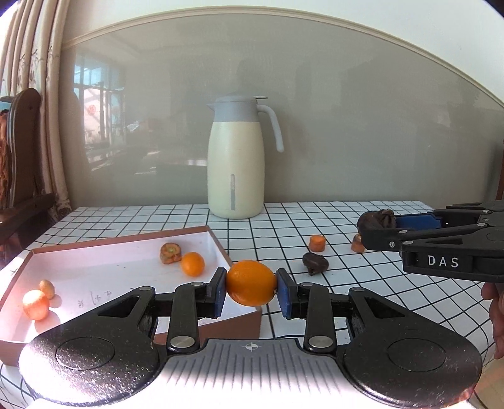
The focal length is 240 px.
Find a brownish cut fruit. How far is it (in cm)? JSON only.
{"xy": [170, 252], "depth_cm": 34.6}
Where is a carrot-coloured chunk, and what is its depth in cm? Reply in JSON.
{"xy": [317, 244], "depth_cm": 39.4}
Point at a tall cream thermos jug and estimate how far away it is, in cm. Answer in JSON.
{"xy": [235, 160], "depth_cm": 48.0}
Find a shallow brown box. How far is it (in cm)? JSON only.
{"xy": [132, 241], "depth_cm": 34.2}
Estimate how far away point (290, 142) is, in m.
0.609
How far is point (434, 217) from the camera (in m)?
0.166
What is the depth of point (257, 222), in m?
0.519
